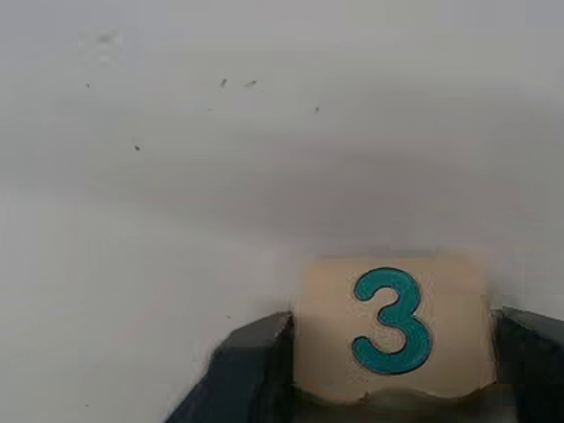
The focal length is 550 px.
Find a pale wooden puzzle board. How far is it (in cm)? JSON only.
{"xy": [453, 310], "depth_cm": 9.7}
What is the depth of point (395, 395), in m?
0.096
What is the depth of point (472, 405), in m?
0.099
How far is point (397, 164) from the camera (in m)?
0.124
